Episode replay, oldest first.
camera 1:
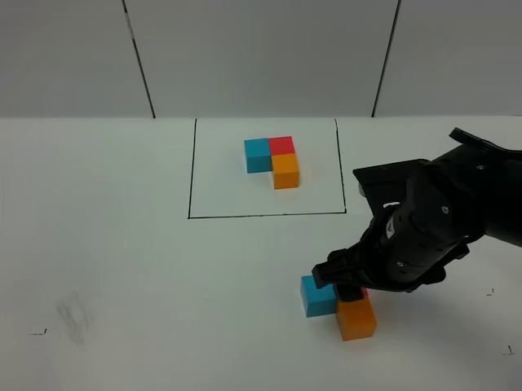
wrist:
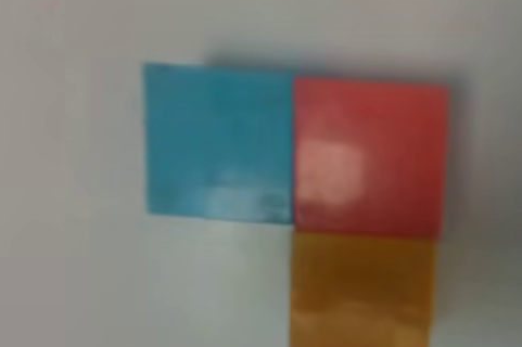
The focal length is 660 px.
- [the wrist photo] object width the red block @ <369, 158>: 0.04 metres.
